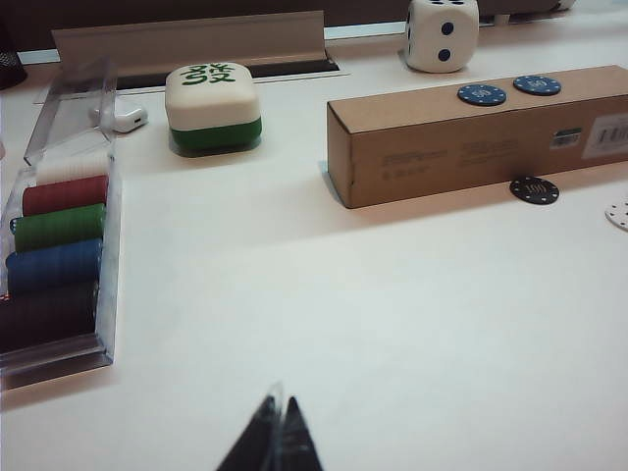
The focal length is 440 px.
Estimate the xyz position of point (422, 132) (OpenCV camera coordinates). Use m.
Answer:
(0.076, -0.079, 0.341)

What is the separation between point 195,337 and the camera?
269 mm

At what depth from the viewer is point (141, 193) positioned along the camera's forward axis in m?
0.389

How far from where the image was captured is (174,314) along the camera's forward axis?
0.929ft

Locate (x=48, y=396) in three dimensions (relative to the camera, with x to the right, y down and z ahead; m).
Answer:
(-0.147, 0.086, 0.240)

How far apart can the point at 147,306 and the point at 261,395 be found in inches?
4.05

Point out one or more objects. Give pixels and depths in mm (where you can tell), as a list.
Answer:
- box (471, 147): 361 mm
- white die (442, 32): 562 mm
- white-and-green mahjong-tile case (213, 108): 408 mm
- clear tray (59, 265)

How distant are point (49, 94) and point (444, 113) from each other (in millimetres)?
446

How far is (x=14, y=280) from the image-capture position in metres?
0.259

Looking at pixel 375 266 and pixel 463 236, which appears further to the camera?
pixel 463 236

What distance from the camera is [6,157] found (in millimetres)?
442

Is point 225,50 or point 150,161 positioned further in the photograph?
point 225,50

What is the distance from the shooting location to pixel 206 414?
23.1 cm

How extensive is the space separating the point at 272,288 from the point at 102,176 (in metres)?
0.160

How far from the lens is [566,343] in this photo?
261mm

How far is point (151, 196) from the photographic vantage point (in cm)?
38.4

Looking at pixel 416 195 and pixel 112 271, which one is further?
pixel 416 195

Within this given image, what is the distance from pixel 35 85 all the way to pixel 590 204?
0.660m
